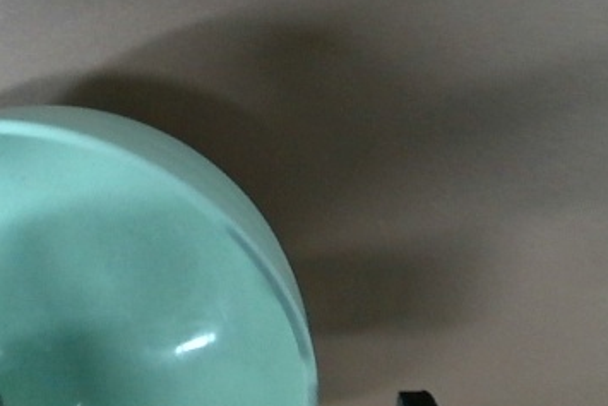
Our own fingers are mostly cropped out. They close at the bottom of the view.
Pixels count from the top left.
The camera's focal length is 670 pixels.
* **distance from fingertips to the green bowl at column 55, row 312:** 0.08m.
